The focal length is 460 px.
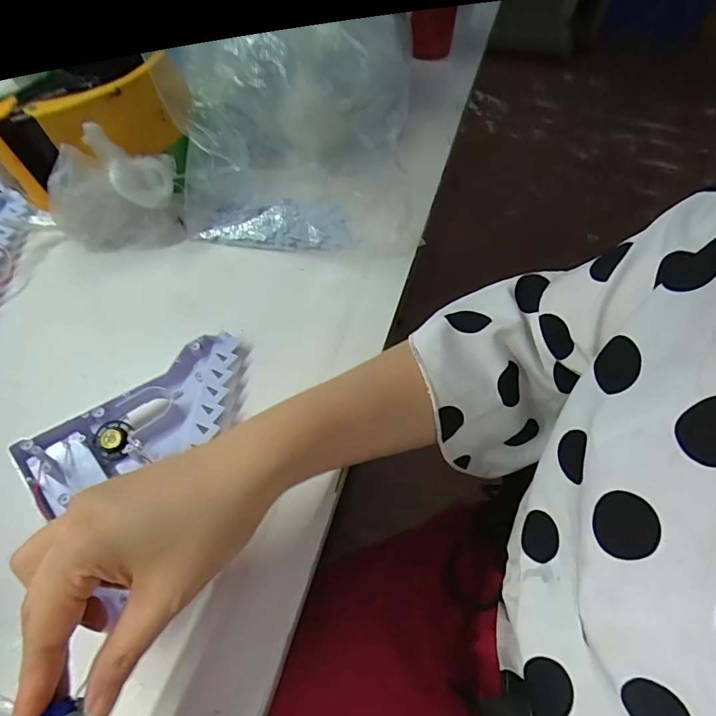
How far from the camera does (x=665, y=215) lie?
25.6cm

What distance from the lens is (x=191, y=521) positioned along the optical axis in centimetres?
19.8

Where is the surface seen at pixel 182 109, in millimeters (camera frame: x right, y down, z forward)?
(-148, -210, 388)

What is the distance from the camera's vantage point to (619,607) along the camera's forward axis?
221mm

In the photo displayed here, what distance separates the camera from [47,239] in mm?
427

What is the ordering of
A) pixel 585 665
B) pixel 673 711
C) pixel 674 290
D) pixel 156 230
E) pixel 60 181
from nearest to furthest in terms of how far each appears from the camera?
1. pixel 673 711
2. pixel 674 290
3. pixel 585 665
4. pixel 60 181
5. pixel 156 230

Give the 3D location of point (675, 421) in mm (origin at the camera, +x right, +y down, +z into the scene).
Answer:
(148, 30, 215)

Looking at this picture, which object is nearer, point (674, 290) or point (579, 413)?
point (674, 290)

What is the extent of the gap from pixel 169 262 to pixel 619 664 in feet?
1.38

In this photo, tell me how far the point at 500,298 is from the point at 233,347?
200 millimetres

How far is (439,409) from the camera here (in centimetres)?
28.8

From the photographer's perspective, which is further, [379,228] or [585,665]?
[379,228]

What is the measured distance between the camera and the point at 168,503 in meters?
0.20

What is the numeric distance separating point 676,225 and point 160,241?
1.311 feet

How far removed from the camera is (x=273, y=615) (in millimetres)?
271

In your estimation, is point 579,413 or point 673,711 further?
point 579,413

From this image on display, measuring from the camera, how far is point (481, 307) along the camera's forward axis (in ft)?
1.05

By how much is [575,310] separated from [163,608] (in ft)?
0.89

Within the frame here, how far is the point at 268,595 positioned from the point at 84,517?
0.13 m

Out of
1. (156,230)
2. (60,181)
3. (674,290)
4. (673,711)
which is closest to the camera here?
(673,711)

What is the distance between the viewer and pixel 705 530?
20.1 cm

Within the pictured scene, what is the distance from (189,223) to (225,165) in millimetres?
70

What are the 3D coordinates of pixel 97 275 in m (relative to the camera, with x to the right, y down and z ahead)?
(-0.226, -0.072, 0.399)
